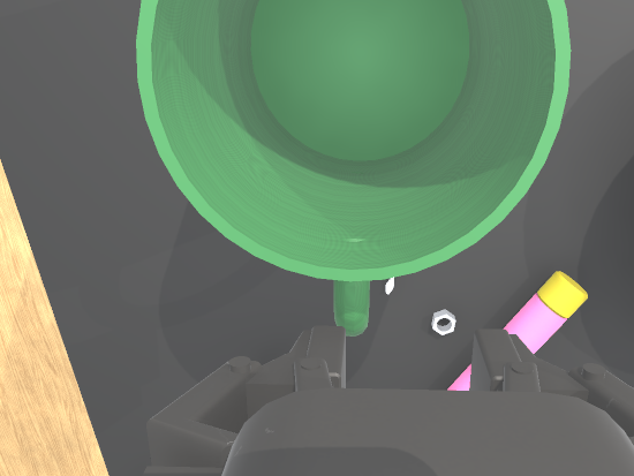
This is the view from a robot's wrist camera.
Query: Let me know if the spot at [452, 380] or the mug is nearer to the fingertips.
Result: The mug
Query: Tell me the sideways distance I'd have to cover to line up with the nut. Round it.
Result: 1 inch to the right
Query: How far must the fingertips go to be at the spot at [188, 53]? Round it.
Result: Roughly 4 inches
